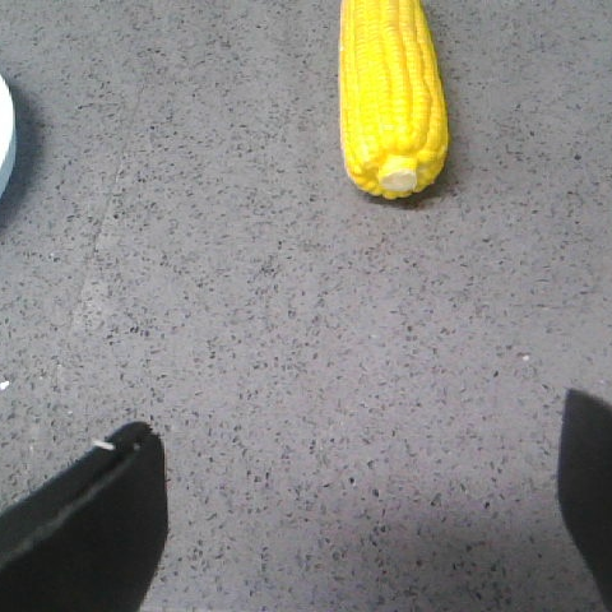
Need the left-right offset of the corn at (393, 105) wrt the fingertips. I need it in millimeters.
Right: 13mm.
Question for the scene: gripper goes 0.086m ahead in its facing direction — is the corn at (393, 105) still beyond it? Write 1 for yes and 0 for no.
1
